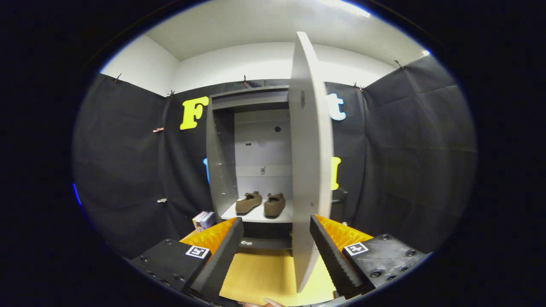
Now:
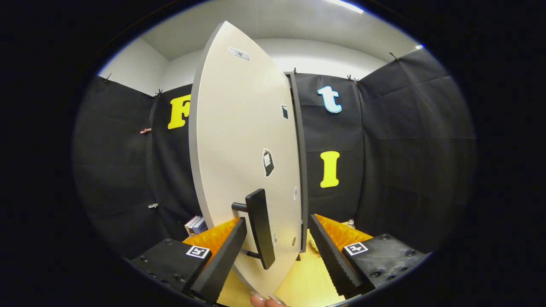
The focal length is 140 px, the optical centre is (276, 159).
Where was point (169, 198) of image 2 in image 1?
[178, 194]
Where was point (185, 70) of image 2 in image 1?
[196, 72]
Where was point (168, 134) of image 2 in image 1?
[180, 134]
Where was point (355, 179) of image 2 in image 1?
[355, 184]
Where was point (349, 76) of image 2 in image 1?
[354, 84]
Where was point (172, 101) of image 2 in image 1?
[184, 103]
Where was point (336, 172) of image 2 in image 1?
[337, 177]
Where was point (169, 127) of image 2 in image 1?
[181, 127]
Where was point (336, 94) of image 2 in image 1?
[341, 102]
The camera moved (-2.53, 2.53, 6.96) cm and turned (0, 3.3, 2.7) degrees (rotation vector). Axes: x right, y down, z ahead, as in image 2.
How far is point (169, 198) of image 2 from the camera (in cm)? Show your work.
In image 1: (178, 194)
Lens distortion: too large to triangulate
Depth: about 82.2 cm
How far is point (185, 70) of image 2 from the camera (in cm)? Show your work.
In image 1: (196, 72)
Lens distortion: too large to triangulate
Depth: about 84.6 cm
